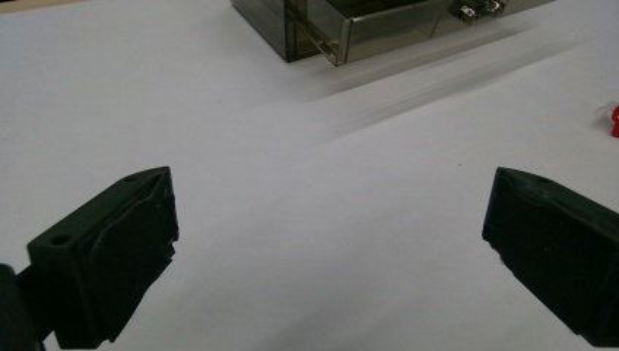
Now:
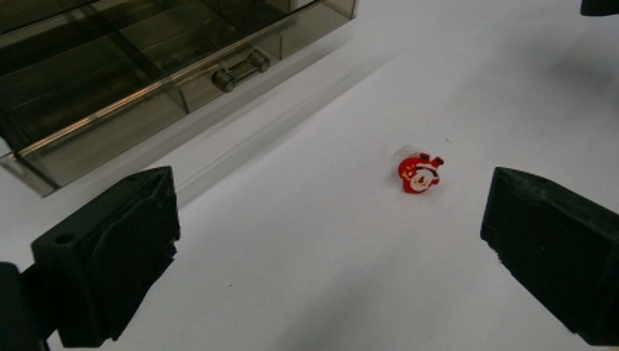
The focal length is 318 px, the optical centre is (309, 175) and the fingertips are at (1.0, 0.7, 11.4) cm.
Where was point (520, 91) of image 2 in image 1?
out of view
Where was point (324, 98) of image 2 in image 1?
[520, 62]
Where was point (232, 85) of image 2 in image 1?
[475, 20]
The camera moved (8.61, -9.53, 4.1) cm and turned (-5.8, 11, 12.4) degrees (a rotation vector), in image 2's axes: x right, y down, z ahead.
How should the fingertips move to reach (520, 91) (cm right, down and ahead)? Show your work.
In image 1: out of view, so can't triangulate
Estimated depth: about 25.1 cm
Right of the camera: about 16.8 cm
Down from the camera: about -6.7 cm
From the fingertips = (right, down, depth) - fingertips = (16.8, -6.7, 25.1) - (1.0, 0.7, 11.4) = (15.8, -7.4, 13.7) cm
If I closed now, would that point be between the fingertips? no
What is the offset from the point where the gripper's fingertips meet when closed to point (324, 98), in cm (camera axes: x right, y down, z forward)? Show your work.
In image 1: (520, 62)
Lens distortion: small
Corrected for the turn = (520, 62) rotated by (5.8, -11, -12.4) degrees = (419, 2)
Disparity in y = 2 - 98 = -96 px
Pixels from centre = 2 - 175 = -173 px
Depth = (focal length * move down - pixels from centre * move ahead) / disparity = (318 * (-9.53) - (-173) * 4.1) / (-96) = (-3030.54 - (-709.3)) / (-96) = -2321.24 / (-96) = 24.2 cm
Right of the camera = (x - centre x) * depth / focal length = (324 - 309) * 24.2 / 318 = 1.1 cm
Down from the camera = (y - centre y) * depth / focal length = (98 - 175) * 24.2 / 318 = -5.9 cm
From the fingertips = (right, down, depth) - fingertips = (1.1, -5.9, 24.2) - (1.0, 0.7, 11.4) = (0.1, -6.6, 12.8) cm
If I closed now, would that point be between the fingertips? no
